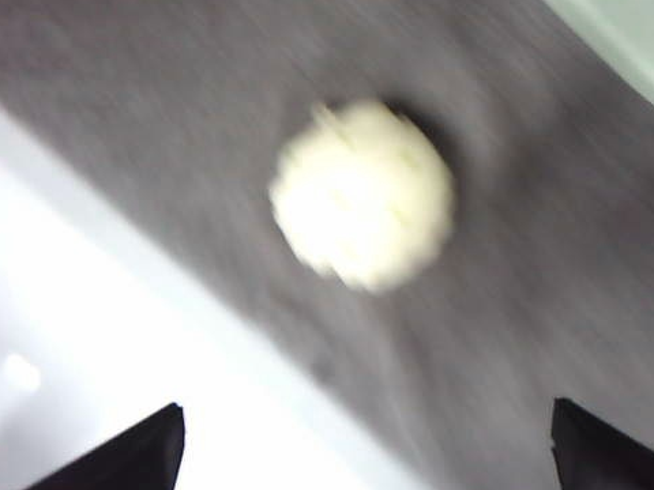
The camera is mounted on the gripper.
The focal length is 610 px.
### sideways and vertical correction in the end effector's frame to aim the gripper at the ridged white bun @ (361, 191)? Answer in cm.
It's 0.3cm to the left and 2.7cm up in the gripper's frame.

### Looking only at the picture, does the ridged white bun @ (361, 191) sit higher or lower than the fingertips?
The ridged white bun @ (361, 191) is higher in the picture.

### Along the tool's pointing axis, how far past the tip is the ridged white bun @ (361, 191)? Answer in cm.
8.3cm from the fingertips.

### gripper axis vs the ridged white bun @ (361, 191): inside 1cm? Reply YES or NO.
NO.

